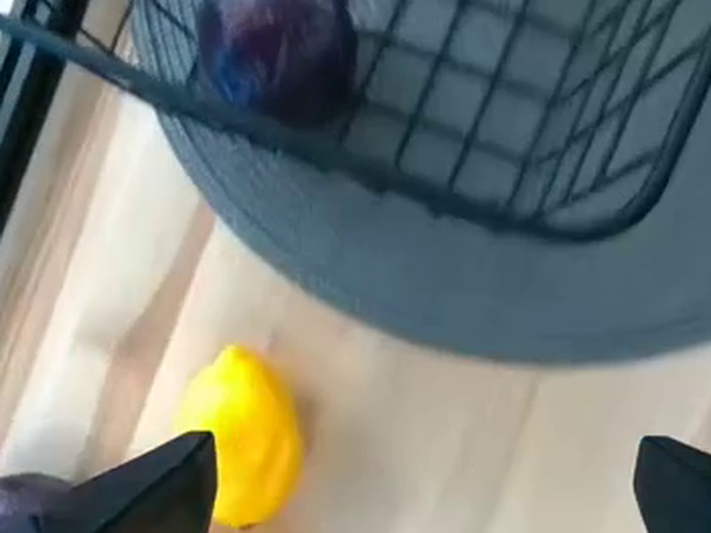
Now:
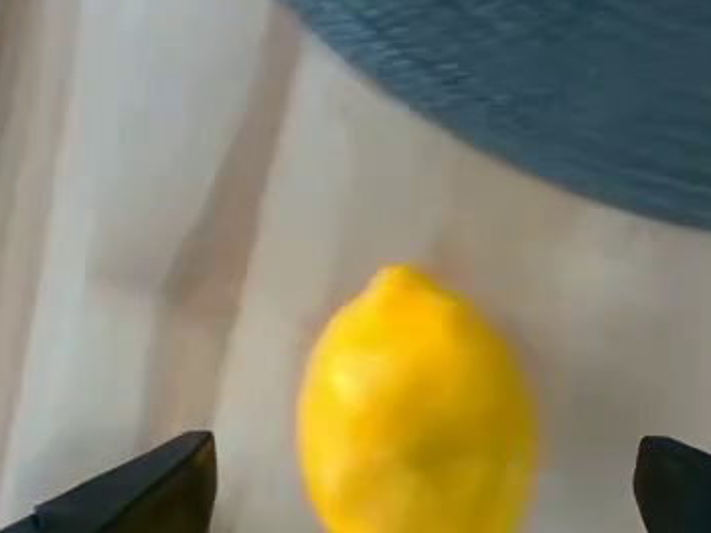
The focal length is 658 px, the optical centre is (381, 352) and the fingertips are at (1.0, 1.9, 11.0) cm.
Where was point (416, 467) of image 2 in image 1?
[241, 456]
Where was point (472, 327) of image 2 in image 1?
[274, 386]
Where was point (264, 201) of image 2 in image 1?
[183, 306]
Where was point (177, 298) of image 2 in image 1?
[122, 356]
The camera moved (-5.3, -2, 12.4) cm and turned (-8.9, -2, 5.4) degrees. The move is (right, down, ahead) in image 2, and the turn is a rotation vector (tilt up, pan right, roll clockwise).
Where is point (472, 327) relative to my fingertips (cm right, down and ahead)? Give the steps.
In image 1: (274, 386)
Lens distortion: small
With the camera's turn undone = (274, 386) rotated by (8.9, 2, -5.4) degrees = (296, 293)
Parallax in x = 296 - 472 = -176 px
Pixels from centre = 296 - 381 = -85 px
Depth = (focal length * move right - pixels from centre * move ahead) / parallax = (658 * (-5.3) - (-85) * 12.4) / (-176) = (-3487.4 - (-1054)) / (-176) = -2433.4 / (-176) = 13.8 cm
Right of the camera = (x - centre x) * depth / focal length = (472 - 381) * 13.8 / 658 = 1.9 cm
Down from the camera = (y - centre y) * depth / focal length = (327 - 352) * 13.8 / 658 = -0.5 cm
From the fingertips = (right, down, depth) - fingertips = (1.9, -0.5, 13.8) - (1.0, 1.9, 11.0) = (0.9, -2.4, 2.8) cm
Between the fingers? no
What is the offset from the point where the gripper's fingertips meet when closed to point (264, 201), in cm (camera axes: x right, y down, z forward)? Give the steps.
In image 1: (183, 306)
Lens distortion: small
With the camera's turn undone = (183, 306) rotated by (8.9, 2, -5.4) degrees = (196, 221)
Parallax in x = 196 - 264 = -68 px
Pixels from centre = 196 - 381 = -185 px
Depth = (focal length * move right - pixels from centre * move ahead) / parallax = (658 * (-5.3) - (-185) * 12.4) / (-68) = (-3487.4 - (-2294)) / (-68) = -1193.4 / (-68) = 17.6 cm
Right of the camera = (x - centre x) * depth / focal length = (264 - 381) * 17.6 / 658 = -3.1 cm
Down from the camera = (y - centre y) * depth / focal length = (201 - 352) * 17.6 / 658 = -4.0 cm
From the fingertips = (right, down, depth) - fingertips = (-3.1, -4.0, 17.6) - (1.0, 1.9, 11.0) = (-4.1, -5.9, 6.6) cm
Between the fingers? no
